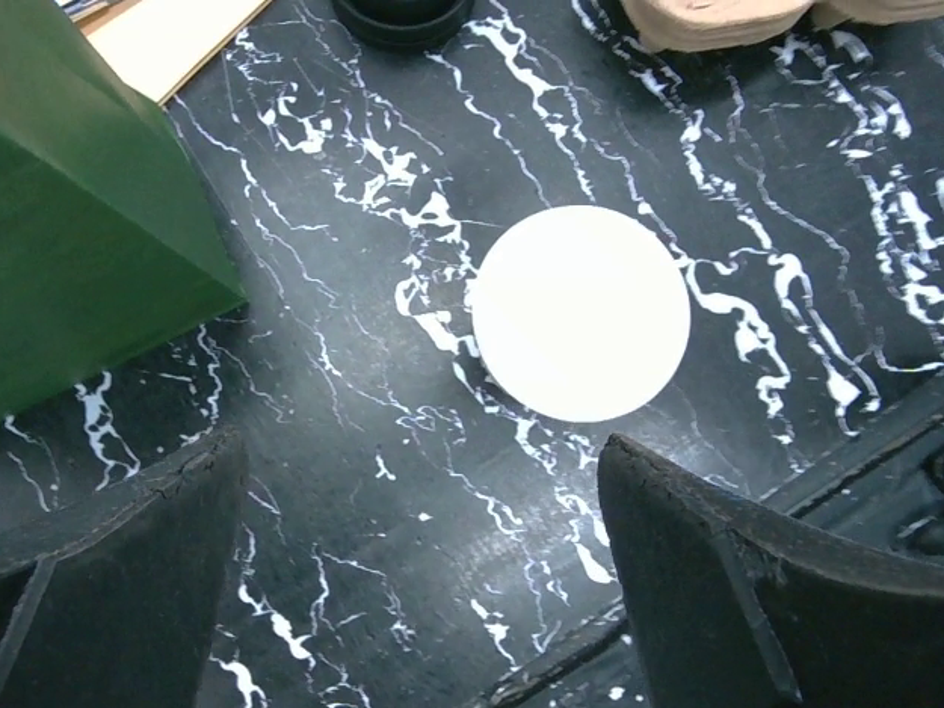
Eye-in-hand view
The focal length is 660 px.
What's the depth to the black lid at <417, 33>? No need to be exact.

Roughly 37 centimetres from the viewpoint.

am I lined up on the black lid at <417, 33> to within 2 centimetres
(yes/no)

No

